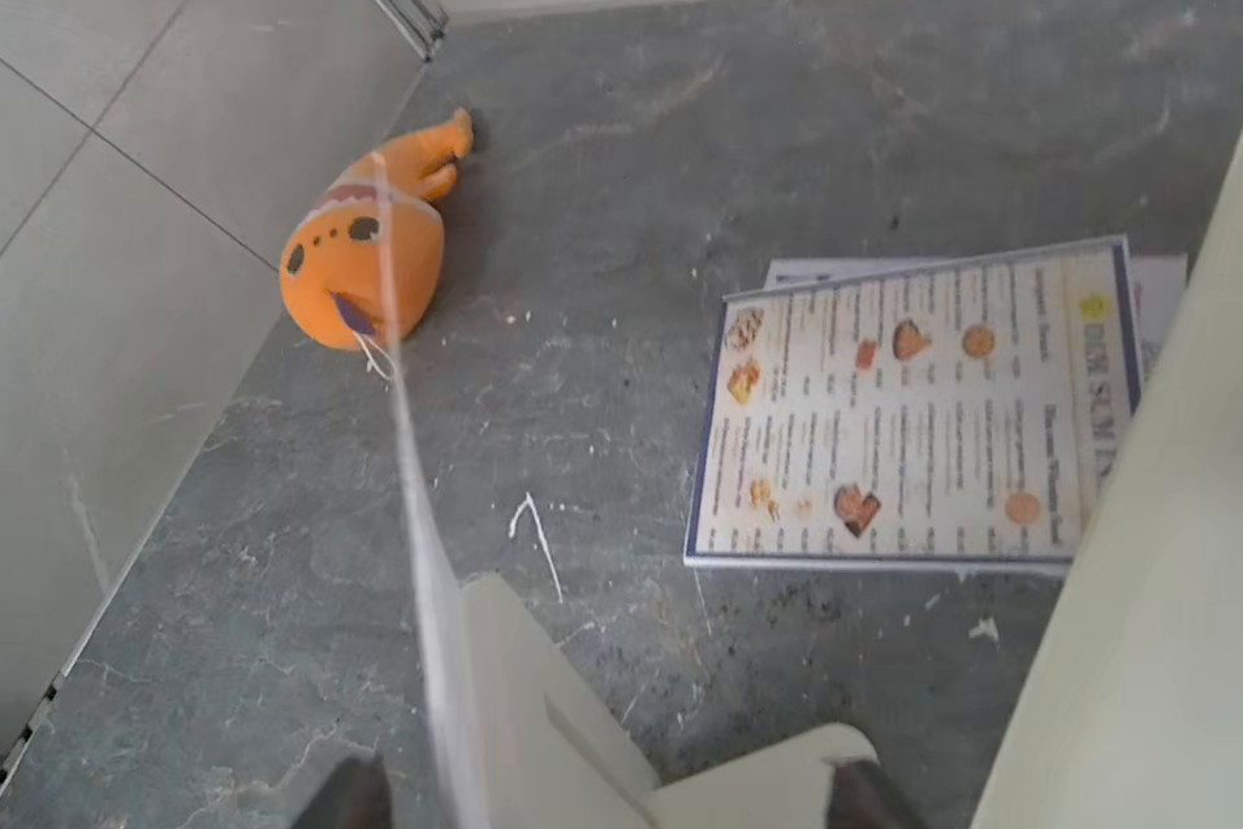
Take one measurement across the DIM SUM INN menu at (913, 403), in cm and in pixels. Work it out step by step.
Actual size ≈ 14.0 cm
Edges: (913, 566), (914, 269)
Size in the image = sqrt((914 - 913)^2 + (566 - 269)^2) = 297 px
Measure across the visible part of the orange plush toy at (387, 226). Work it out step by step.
Actual size ≈ 8.8 cm
Edges: (316, 207), (443, 241)
Size in the image = sqrt((443 - 316)^2 + (241 - 207)^2) = 131 px
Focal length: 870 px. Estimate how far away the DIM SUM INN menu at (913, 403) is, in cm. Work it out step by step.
Distance from the camera = focal length * actual size / size in the image = 870 * 14.0 / 297 = 41.0 cm
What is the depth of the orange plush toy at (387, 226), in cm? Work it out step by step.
Distance from the camera = focal length * actual size / size in the image = 870 * 8.8 / 131 = 58.4 cm
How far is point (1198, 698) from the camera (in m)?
0.307
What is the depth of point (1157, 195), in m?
0.406
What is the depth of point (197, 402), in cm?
79.9
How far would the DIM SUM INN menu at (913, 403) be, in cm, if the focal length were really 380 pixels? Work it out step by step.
Distance from the camera = focal length * actual size / size in the image = 380 * 14.0 / 297 = 17.9 cm
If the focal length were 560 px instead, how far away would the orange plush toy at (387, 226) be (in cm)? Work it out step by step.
Distance from the camera = focal length * actual size / size in the image = 560 * 8.8 / 131 = 37.6 cm
